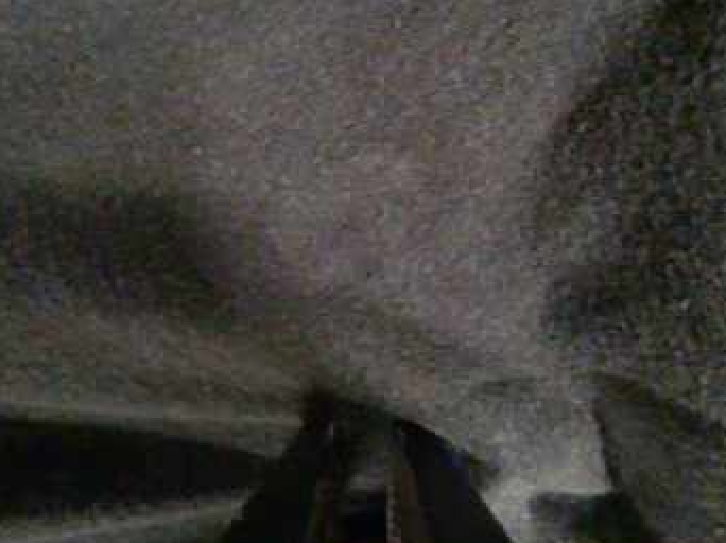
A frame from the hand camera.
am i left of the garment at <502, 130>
yes
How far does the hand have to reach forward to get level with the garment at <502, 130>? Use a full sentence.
The approach depth from the fingertips to the garment at <502, 130> is about 0.009 meters.
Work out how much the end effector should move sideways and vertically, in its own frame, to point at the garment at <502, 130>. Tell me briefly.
Go 0.017 meters right and 0.044 meters up.
